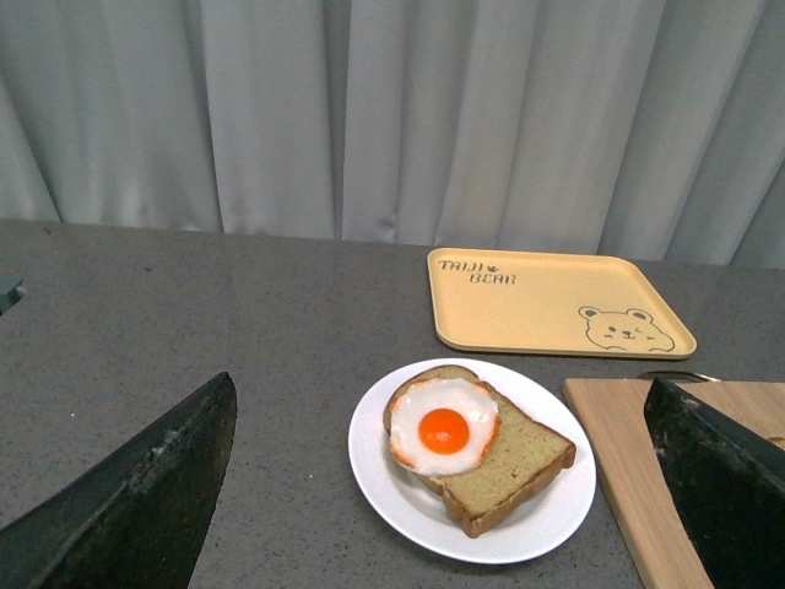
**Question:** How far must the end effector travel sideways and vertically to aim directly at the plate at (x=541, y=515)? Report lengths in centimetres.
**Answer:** right by 10.3, down by 25.0

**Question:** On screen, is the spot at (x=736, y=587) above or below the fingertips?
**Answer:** below

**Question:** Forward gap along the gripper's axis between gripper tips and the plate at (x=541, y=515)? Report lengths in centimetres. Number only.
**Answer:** 15.7

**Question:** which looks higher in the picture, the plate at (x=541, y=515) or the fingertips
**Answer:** the fingertips

